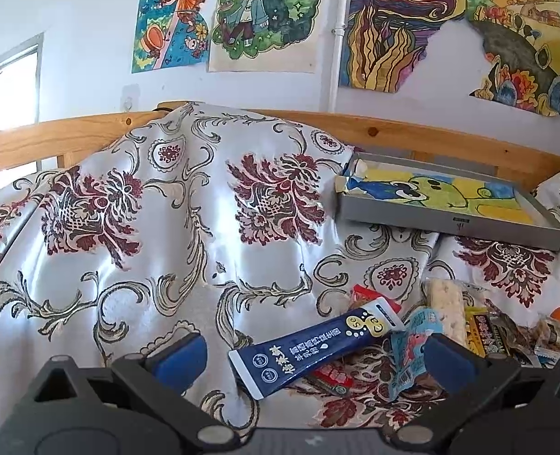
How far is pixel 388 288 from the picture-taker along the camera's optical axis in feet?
1.207

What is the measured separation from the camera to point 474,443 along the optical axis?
0.046m

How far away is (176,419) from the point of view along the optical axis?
0.202ft

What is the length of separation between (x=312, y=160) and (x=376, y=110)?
0.271m

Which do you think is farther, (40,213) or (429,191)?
(429,191)

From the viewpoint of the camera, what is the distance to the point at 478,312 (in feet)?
1.045

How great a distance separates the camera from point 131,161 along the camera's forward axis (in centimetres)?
43.3

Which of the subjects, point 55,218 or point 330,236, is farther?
point 330,236

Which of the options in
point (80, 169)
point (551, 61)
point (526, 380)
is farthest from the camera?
point (551, 61)

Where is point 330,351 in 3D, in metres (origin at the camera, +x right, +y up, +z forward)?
(0.040, -0.102, 0.265)

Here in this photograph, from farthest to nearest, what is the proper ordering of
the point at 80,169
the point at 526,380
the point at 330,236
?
1. the point at 330,236
2. the point at 80,169
3. the point at 526,380

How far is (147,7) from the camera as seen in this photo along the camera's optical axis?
2.434ft

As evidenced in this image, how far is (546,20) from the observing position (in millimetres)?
498

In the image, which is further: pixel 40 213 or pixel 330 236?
pixel 330 236

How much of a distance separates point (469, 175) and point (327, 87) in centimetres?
36.1

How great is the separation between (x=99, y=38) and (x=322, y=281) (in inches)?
38.32

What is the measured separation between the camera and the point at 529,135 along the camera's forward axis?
0.606 m

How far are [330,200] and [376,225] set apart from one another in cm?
7.7

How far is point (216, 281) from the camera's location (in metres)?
0.309

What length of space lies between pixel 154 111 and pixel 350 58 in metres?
0.435

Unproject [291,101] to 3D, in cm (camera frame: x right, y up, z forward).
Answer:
(2.1, 28.7, 73.5)

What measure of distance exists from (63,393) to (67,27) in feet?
4.027

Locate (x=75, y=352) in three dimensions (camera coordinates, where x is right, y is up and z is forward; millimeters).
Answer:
(-147, -83, 196)
